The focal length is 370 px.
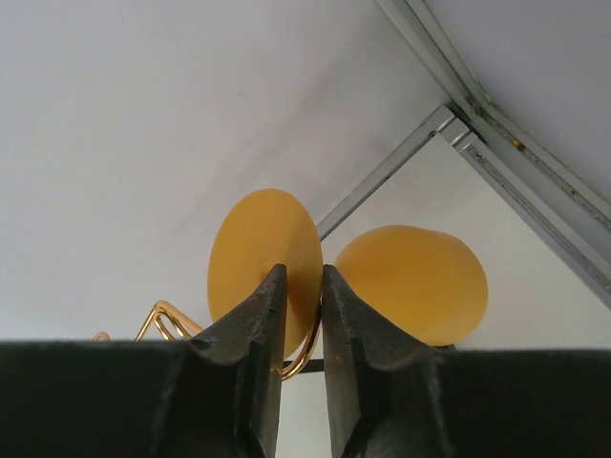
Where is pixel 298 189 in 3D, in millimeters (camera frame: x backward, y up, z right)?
(-489, 52, -13)

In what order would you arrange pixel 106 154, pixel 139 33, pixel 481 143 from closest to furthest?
pixel 139 33 < pixel 106 154 < pixel 481 143

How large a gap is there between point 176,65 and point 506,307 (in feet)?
1.243

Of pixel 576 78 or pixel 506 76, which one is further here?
pixel 506 76

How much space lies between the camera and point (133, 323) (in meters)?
0.573

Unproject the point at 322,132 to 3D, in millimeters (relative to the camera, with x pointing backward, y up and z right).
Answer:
(-434, 113, 16)

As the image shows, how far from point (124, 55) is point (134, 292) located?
1.091ft

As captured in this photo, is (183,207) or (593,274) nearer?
(593,274)

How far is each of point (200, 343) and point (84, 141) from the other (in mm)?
331

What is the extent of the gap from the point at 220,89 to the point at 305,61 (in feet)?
0.284

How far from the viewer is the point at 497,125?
1.506ft

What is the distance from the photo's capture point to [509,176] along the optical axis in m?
0.407

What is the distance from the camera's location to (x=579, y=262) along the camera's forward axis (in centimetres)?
33.9

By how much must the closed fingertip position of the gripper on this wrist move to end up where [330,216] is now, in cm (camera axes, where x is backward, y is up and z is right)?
(-39.8, 3.5, 3.4)

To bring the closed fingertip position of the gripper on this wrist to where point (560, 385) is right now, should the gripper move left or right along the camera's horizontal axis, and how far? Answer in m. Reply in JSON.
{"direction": "right", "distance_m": 0.024}

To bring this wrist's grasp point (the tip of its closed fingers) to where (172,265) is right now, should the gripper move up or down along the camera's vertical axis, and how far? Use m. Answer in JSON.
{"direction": "down", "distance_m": 0.033}

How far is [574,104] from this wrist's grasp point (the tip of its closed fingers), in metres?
0.242

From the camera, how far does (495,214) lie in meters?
0.392

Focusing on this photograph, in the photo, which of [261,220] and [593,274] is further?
[593,274]

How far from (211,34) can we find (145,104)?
0.085 meters

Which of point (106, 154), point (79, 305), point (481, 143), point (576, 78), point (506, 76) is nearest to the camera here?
point (576, 78)

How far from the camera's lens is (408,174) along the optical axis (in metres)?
0.471

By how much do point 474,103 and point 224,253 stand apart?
16.18 inches

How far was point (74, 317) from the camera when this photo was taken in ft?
1.665

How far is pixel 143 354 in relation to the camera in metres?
0.034

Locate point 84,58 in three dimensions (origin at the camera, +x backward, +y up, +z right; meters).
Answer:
(-0.284, 0.131, -0.173)

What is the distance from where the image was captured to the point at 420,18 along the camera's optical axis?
0.342 m
